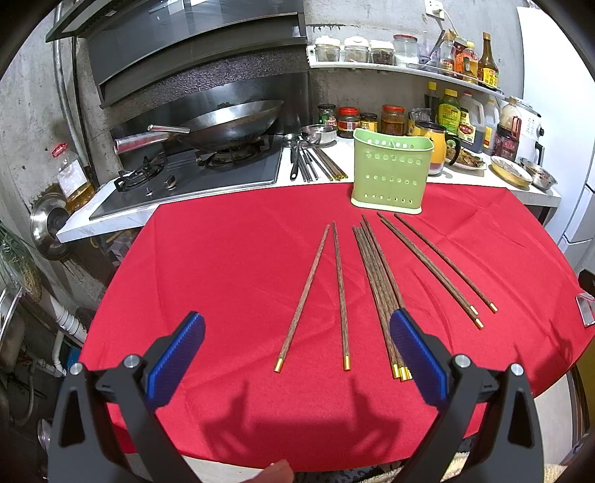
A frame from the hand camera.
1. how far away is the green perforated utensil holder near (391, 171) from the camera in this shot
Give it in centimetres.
35.2
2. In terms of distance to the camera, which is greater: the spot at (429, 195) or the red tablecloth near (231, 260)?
spot at (429, 195)
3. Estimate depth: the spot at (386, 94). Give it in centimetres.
67.1
